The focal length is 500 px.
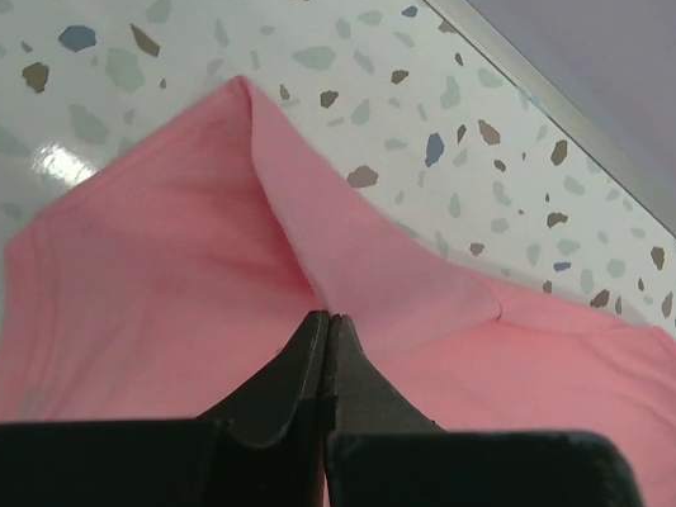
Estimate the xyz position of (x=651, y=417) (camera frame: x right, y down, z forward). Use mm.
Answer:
(241, 127, 371)

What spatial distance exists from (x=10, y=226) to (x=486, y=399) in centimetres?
28.6

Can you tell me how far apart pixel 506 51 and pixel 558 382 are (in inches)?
9.09

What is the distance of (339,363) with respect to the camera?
10.3 cm

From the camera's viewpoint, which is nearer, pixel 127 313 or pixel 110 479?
pixel 110 479

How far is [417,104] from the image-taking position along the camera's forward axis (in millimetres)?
299

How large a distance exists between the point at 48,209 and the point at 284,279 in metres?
0.12

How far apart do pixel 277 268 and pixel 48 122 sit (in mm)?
128

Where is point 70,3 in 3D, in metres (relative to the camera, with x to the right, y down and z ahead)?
(-0.126, -0.119, 0.234)

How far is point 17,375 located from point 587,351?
0.35m

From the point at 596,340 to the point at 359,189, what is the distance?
0.21 metres

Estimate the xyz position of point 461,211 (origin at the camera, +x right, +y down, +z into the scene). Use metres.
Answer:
(0.079, -0.027, 0.313)

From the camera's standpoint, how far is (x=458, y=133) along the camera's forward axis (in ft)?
1.02

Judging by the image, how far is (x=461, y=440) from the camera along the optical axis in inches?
1.31

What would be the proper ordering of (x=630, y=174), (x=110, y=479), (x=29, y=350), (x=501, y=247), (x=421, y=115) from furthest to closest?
(x=630, y=174) → (x=501, y=247) → (x=421, y=115) → (x=29, y=350) → (x=110, y=479)

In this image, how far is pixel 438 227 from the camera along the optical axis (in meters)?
0.31

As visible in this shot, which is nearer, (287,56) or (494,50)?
(287,56)

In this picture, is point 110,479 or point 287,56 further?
point 287,56

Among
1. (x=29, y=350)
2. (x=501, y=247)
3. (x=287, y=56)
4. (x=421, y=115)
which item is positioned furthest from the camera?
(x=501, y=247)

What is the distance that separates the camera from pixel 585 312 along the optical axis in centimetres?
34.6

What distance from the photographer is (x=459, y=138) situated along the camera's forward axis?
0.31 meters

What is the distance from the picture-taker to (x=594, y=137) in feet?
1.15

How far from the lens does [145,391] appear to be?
25.1cm
